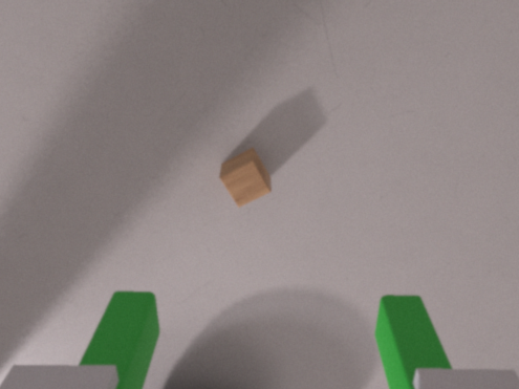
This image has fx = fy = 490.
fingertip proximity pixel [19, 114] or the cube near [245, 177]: the cube near [245, 177]
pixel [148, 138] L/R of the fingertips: left
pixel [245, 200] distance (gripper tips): 19.8 centimeters
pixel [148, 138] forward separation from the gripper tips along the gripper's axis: 21.4 centimeters
